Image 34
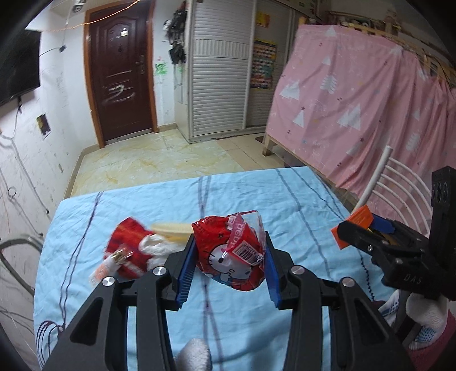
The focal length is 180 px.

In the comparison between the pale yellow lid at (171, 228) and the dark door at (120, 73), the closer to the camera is the pale yellow lid.
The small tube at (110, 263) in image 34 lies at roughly 162 mm from the camera.
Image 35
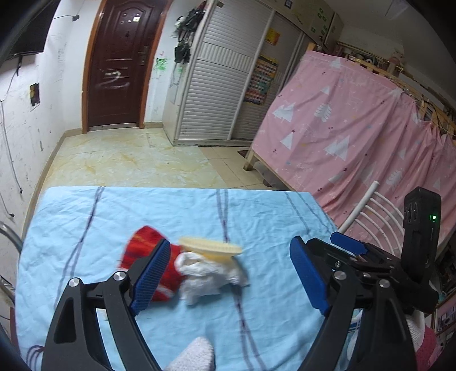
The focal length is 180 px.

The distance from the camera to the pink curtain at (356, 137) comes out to 1048 mm.
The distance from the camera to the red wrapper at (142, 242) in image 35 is 178 mm.
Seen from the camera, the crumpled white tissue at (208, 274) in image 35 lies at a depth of 166 mm.
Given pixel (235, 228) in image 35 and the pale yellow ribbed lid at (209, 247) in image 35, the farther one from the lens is pixel (235, 228) in image 35.
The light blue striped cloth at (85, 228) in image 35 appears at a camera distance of 175 mm.
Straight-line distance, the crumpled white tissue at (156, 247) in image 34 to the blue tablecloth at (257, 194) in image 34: 193 mm.
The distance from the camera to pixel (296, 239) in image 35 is 106 mm.
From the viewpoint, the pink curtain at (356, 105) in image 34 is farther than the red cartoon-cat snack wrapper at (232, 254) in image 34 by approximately 821 mm.
